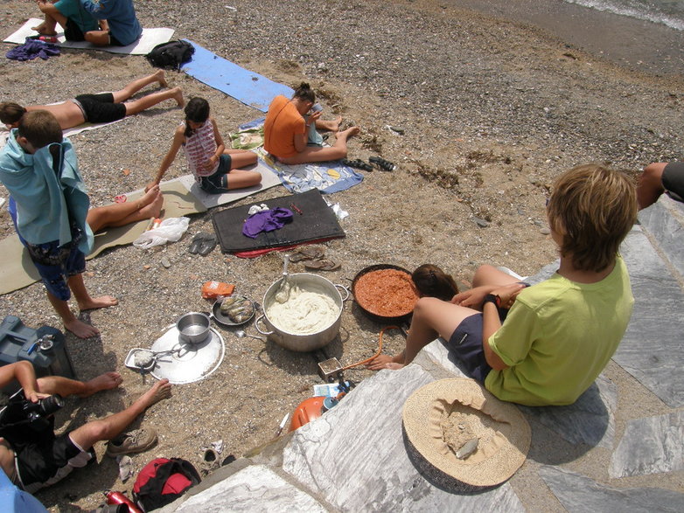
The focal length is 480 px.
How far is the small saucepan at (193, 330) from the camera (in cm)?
416.0
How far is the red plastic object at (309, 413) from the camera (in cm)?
334.8
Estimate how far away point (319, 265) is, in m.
4.918
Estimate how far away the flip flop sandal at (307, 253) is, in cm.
506.2
